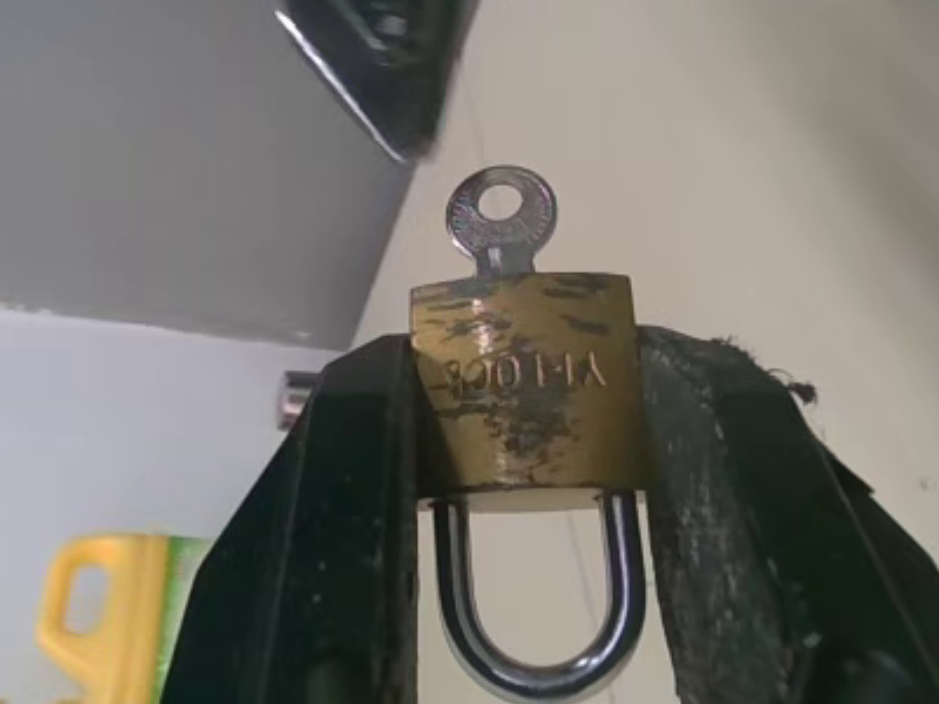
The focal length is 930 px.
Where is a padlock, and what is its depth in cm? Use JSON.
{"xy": [527, 355], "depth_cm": 9.1}
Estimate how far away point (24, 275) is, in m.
0.764
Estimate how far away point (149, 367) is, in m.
0.774
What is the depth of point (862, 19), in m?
0.240
